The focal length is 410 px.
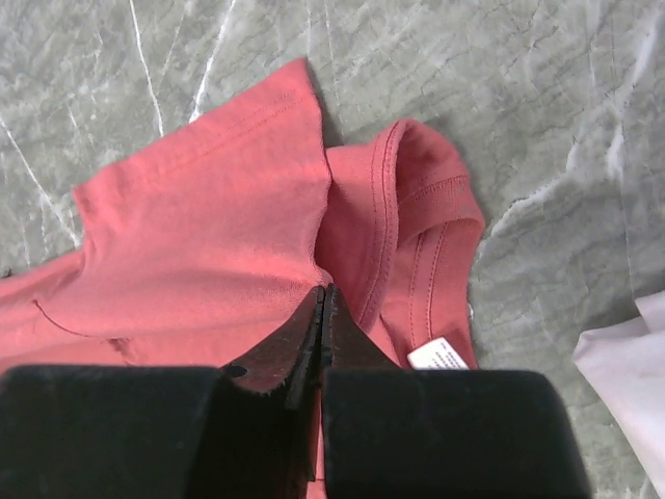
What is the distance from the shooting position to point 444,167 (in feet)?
0.608

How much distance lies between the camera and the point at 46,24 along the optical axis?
0.274m

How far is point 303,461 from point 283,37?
207 millimetres

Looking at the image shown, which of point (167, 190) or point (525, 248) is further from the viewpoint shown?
point (167, 190)

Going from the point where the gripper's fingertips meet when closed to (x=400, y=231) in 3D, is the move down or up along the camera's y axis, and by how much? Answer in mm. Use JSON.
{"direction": "up", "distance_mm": 26}

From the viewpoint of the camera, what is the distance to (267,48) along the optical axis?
0.715 feet

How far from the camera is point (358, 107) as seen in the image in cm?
20.5

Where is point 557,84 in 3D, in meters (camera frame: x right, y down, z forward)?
(0.092, -0.069, 0.172)

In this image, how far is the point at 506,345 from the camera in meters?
0.198

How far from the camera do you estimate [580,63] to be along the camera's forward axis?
0.168m

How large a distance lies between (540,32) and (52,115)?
0.312 meters

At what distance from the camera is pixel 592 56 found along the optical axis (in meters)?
0.166

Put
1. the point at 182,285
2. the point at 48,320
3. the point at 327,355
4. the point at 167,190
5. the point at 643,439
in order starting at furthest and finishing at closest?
the point at 48,320 → the point at 167,190 → the point at 182,285 → the point at 643,439 → the point at 327,355

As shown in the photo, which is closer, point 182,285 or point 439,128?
point 439,128

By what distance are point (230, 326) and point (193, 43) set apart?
163 millimetres

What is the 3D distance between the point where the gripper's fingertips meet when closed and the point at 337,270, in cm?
3.3

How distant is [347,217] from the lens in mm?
188

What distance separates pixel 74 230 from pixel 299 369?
0.293 metres

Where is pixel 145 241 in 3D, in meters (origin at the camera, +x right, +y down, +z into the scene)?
(-0.126, -0.004, 0.262)

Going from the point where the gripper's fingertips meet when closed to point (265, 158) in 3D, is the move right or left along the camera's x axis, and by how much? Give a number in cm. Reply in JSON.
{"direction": "left", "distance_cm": 3.6}

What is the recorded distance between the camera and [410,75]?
0.193 metres

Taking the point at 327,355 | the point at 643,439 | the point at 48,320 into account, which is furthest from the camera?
the point at 48,320

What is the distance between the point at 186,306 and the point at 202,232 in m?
0.044

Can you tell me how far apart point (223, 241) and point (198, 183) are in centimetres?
4.8

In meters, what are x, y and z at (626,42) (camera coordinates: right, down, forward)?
(0.114, -0.082, 0.161)

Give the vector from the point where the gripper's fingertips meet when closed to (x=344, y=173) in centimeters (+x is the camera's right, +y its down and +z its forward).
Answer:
(0.7, -5.3, 4.4)
